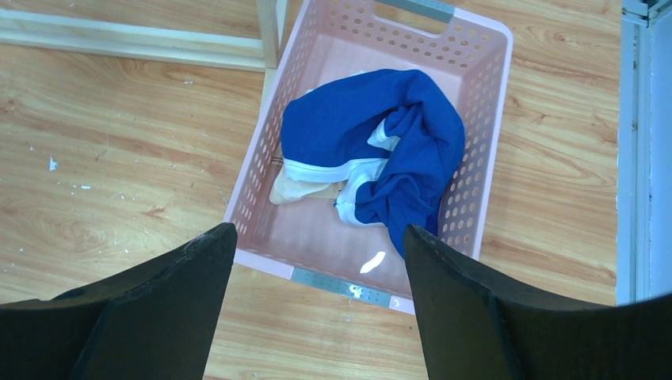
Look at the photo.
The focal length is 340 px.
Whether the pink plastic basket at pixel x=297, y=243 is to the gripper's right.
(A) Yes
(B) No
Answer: B
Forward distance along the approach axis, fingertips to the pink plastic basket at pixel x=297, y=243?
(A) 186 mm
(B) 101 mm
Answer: B
